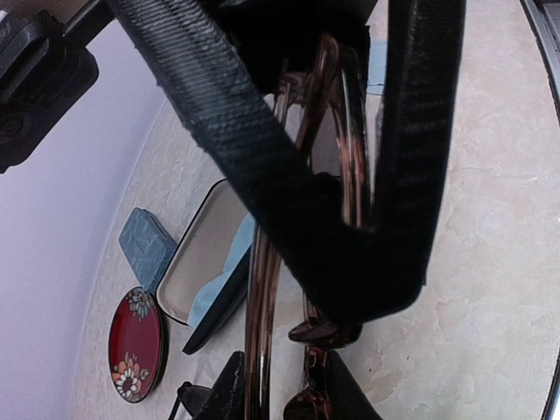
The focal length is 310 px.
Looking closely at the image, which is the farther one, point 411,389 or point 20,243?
point 20,243

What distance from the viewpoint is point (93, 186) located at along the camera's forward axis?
575 mm

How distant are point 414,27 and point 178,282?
31.6cm

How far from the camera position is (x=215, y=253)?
304mm

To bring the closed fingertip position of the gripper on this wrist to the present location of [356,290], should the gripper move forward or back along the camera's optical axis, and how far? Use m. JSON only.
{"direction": "back", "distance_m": 0.052}

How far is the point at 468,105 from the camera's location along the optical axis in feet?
0.692

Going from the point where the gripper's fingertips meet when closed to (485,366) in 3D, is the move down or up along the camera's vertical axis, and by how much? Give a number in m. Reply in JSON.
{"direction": "down", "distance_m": 0.044}

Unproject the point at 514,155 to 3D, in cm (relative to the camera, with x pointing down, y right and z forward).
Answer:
(-4.0, 16.7, 17.5)

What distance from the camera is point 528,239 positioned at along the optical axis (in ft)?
0.503

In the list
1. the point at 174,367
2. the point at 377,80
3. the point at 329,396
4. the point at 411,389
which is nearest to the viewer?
the point at 329,396

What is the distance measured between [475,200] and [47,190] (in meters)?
0.678

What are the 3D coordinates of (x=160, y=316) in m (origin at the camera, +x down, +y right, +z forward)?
(0.125, -0.143, 0.335)

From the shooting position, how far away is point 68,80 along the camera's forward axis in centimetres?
7.0

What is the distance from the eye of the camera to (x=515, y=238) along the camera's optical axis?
15.9 centimetres

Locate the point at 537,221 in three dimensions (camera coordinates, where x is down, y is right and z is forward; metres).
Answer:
(0.007, 0.166, 0.152)

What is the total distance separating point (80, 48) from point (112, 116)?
0.640 metres

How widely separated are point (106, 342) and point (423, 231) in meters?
0.560

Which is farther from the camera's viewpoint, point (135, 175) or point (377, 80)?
point (135, 175)

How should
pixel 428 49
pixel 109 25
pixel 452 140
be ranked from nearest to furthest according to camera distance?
pixel 428 49
pixel 452 140
pixel 109 25

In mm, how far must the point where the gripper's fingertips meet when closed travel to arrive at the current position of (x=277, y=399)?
163

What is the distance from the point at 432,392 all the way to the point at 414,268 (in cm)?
17.5

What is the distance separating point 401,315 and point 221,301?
135 millimetres

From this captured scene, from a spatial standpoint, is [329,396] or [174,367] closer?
[329,396]

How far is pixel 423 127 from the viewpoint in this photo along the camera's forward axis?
0.127 feet

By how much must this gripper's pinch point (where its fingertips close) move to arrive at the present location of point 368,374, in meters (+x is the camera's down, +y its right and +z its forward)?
(0.062, 0.059, 0.094)

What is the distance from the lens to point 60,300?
0.512m

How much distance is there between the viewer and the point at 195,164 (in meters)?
0.444
